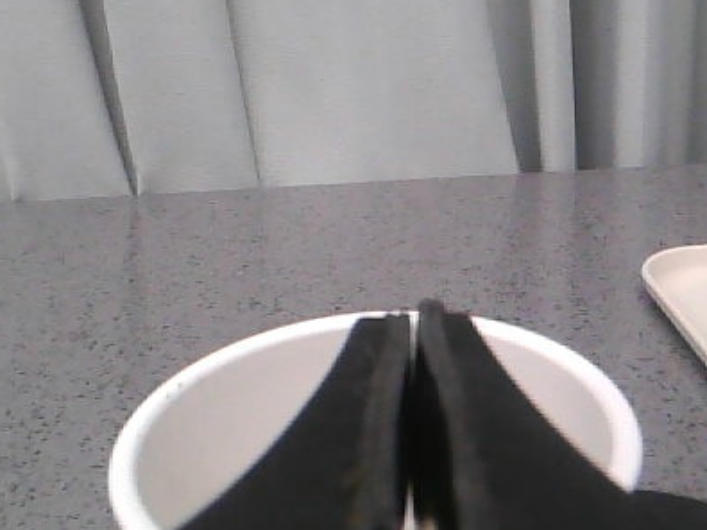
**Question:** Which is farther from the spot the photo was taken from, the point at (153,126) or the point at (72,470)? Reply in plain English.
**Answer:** In terms of distance to the camera, between the point at (153,126) and the point at (72,470) the larger belongs to the point at (153,126).

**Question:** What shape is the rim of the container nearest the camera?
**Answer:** Round, seen as an oval

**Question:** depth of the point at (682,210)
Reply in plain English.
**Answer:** The camera is separated from the point at (682,210) by 53.4 cm.

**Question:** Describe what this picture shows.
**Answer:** Dark gripper fingers reach over a round white container on a speckled grey surface, with a pale object at the right edge and light curtain-like folds behind.

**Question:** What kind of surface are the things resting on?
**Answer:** A grey surface with dark speckles

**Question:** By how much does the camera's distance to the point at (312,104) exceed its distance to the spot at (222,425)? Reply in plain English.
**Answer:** The difference in camera distance, the point at (312,104) minus the spot at (222,425), is 43.2 cm.

